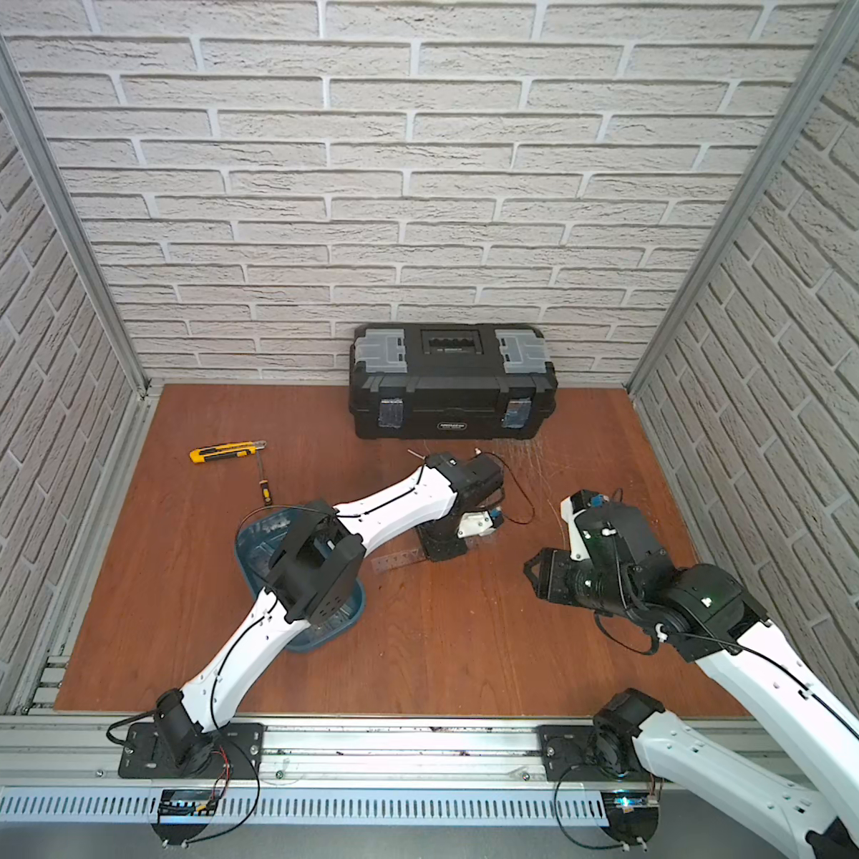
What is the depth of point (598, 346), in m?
1.186
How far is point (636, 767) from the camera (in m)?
0.651
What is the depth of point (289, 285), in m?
1.065
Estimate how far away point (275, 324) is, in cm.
114.5
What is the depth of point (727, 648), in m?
0.456
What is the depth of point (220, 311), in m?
1.119
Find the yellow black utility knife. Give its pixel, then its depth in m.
(230, 449), 1.111 m
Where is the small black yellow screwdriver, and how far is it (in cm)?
(267, 494), 102.2 cm
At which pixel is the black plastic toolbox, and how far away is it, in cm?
(444, 380), 99.5 cm
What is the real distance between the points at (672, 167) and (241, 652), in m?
1.018
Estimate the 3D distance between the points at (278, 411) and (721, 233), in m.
0.934
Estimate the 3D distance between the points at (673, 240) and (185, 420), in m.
1.059
